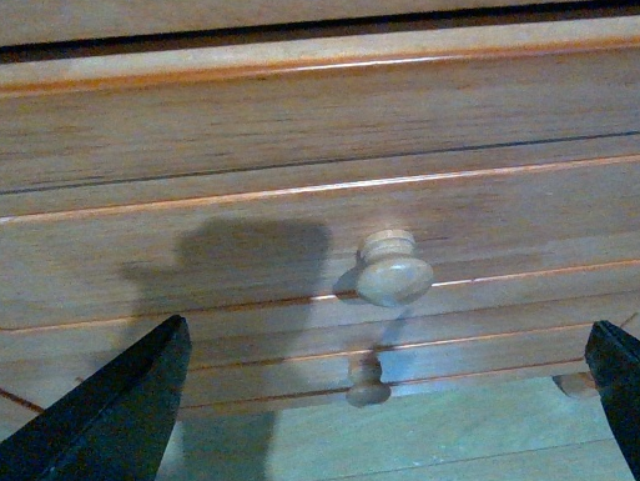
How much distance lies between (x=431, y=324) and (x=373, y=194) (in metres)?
0.10

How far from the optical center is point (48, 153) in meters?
0.10

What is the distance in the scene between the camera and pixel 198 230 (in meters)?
0.13

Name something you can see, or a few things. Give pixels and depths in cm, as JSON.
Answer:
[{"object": "round knob", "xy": [394, 271], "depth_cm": 12.7}]

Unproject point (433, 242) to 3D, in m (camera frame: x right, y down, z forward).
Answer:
(0.033, 0.001, 0.142)

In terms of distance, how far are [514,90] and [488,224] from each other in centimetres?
4.9

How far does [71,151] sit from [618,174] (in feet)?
0.41

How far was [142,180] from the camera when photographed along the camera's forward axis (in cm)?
11.0

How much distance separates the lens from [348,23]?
88 millimetres

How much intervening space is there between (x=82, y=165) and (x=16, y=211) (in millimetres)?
25

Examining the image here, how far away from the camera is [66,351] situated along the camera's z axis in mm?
187

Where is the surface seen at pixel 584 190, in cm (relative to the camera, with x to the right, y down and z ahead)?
(6.9, -1.3, 12.7)

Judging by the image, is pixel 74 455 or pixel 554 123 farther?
pixel 554 123

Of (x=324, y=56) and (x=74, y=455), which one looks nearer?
(x=74, y=455)

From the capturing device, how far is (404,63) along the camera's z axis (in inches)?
3.48

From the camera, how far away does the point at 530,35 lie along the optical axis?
3.41 inches

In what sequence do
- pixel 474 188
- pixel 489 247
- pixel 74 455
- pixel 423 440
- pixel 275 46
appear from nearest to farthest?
pixel 74 455 < pixel 275 46 < pixel 474 188 < pixel 489 247 < pixel 423 440

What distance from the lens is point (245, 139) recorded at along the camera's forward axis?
0.10 m
